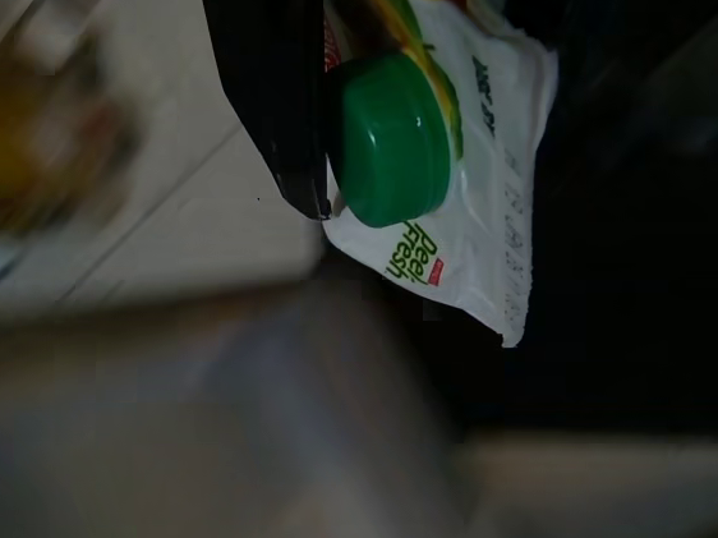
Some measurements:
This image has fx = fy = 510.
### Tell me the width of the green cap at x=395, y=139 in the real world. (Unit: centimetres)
My estimate is 1.8 cm.

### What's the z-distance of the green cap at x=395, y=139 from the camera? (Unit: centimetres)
Its depth is about 7.0 cm.

